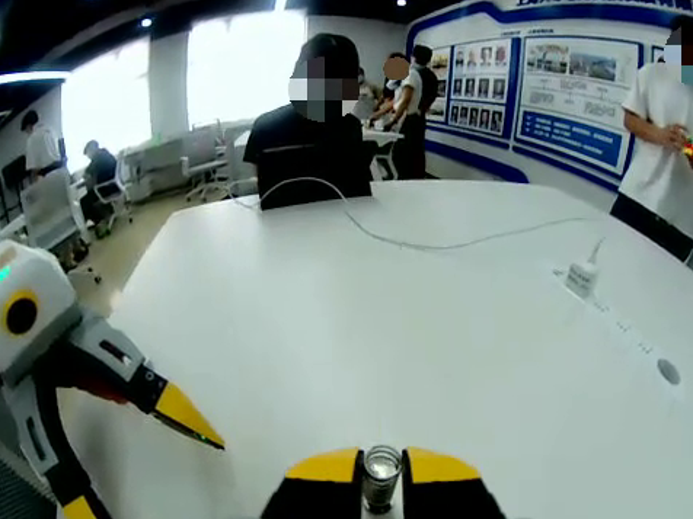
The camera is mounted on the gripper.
Out of the spot at x=593, y=306 and the spot at x=604, y=150, which is closer in?

Looks like the spot at x=593, y=306.

what is distance of the spot at x=360, y=355 to the camera

I'd say 9.5 inches.

Now find how far the spot at x=159, y=160 is from the spot at x=593, y=306.

My estimate is 186.7 inches.

Find the distance between the spot at x=588, y=106 and the camera.

The camera is 59.5 inches from the spot at x=588, y=106.

Tell me: the spot at x=446, y=369 or the spot at x=159, y=160, which is nearer the camera?

That would be the spot at x=446, y=369.

